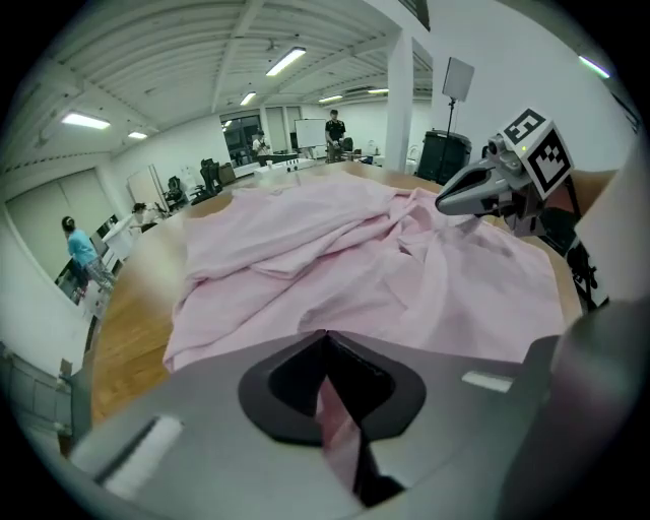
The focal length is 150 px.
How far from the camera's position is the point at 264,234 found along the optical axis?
250mm

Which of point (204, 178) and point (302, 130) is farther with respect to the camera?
point (302, 130)

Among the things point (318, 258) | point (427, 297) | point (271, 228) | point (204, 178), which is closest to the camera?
point (427, 297)

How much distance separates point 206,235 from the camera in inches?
10.04

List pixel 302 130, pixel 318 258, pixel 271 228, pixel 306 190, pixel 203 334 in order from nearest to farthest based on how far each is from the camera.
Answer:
pixel 203 334, pixel 318 258, pixel 271 228, pixel 306 190, pixel 302 130

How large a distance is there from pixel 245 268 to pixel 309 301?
0.104 metres

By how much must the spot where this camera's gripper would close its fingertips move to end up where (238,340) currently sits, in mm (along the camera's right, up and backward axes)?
(-84, -22, -8)

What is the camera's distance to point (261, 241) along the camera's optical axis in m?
0.234

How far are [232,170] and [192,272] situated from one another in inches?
243.18

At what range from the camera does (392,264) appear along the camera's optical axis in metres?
0.178

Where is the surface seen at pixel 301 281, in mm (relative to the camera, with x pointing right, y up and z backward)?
(-25, -28, -171)

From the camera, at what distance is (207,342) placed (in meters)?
0.109

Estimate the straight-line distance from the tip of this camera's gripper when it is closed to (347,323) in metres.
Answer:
0.027

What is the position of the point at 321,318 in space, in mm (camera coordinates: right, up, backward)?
(-1, -57, -137)

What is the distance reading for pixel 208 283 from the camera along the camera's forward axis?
0.173 meters

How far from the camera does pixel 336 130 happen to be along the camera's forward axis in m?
3.097

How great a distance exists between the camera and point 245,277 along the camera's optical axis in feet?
0.586

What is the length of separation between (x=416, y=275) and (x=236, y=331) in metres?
0.202

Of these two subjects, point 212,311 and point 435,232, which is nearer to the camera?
point 212,311

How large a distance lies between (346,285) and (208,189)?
382.2 centimetres

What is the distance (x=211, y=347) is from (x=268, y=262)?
119 millimetres

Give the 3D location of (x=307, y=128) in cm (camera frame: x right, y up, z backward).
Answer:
(-49.2, 404.2, -396.6)

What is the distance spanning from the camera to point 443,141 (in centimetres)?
120.8

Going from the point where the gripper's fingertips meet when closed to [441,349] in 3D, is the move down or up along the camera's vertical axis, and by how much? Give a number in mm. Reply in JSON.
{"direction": "down", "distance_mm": 28}

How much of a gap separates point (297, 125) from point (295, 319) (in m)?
5.501

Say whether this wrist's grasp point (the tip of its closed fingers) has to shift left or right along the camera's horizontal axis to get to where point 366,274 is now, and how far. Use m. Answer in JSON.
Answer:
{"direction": "right", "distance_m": 0.041}

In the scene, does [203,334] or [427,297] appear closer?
[203,334]
